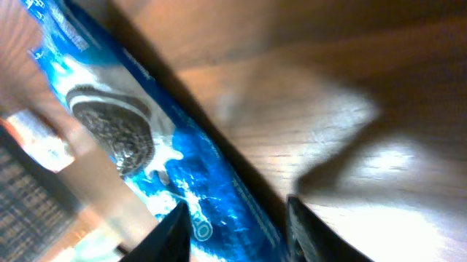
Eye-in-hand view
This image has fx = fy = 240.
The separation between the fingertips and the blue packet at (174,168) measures 3.0 cm.
